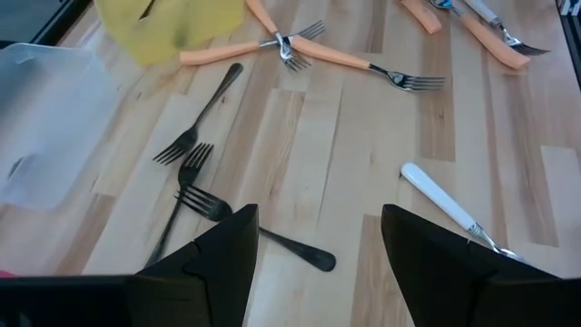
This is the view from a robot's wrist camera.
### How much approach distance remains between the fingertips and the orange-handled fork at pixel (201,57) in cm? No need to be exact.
33

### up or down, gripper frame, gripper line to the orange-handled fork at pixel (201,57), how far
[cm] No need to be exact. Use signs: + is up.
+6

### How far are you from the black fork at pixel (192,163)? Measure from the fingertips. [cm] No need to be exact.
26

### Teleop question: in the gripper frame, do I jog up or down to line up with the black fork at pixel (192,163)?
down

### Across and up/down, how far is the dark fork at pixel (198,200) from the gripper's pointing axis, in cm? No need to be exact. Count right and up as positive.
[-11, -9]

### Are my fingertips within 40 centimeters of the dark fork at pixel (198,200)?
Yes

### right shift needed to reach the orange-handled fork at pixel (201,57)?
No

